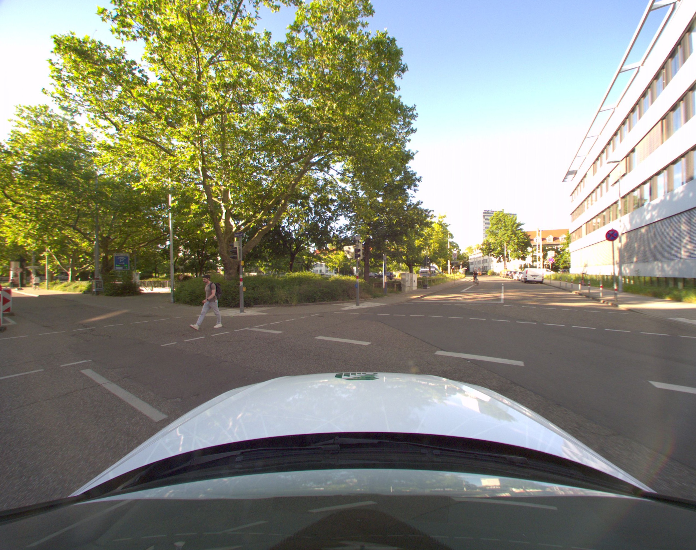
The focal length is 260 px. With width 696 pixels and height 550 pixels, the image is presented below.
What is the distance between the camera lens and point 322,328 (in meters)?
7.76

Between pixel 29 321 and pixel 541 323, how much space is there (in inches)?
714

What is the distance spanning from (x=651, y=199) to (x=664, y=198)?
10.4 ft

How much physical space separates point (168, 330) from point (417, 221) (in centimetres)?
1820

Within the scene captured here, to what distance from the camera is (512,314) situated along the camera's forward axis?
9260mm

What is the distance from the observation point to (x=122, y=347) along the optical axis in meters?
5.93

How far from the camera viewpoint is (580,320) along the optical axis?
27.1 feet

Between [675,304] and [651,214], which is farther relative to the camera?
[651,214]

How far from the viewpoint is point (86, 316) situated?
1138 centimetres

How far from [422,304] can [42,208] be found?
3145 centimetres

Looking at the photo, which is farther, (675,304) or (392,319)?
(675,304)

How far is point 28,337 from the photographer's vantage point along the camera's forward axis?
23.6ft

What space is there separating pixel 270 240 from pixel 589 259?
4675cm

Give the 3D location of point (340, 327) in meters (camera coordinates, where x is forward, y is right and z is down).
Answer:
(7.83, -0.38, 1.59)

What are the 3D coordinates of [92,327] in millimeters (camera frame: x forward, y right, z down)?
(8606, -8611, 1768)

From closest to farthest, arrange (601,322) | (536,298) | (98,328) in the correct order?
(601,322)
(98,328)
(536,298)

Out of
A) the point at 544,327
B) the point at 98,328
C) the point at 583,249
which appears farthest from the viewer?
the point at 583,249

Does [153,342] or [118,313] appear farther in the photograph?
[118,313]

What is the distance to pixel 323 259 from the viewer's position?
4054 cm

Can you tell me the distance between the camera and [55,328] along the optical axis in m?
8.52

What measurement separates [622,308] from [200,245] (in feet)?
126

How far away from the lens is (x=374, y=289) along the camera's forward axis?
828 inches

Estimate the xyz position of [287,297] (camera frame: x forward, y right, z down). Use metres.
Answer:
(13.25, -3.31, 1.22)
